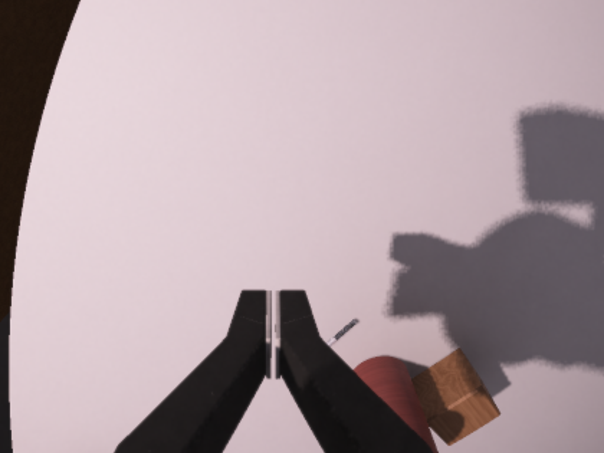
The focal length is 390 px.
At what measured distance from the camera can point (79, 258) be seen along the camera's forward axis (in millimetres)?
181

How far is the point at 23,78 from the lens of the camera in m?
0.488

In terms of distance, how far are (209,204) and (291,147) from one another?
0.045 meters

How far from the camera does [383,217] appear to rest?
181 millimetres

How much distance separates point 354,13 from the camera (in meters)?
0.147

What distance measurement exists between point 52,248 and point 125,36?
0.114 metres

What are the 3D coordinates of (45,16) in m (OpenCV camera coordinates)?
(-0.397, -0.325, 0.460)

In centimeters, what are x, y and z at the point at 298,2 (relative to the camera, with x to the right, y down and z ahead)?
(0.0, -9.2, 14.5)

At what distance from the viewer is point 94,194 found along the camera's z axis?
0.556ft

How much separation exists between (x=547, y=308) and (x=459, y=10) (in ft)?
0.580

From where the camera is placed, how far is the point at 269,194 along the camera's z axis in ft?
0.571

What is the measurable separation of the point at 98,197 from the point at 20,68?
50.5 cm

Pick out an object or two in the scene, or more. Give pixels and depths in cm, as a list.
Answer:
- bolt [341, 332]: 19.9 cm
- cube [455, 397]: 18.6 cm

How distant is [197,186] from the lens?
17.1cm

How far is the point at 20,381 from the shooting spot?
0.701 ft
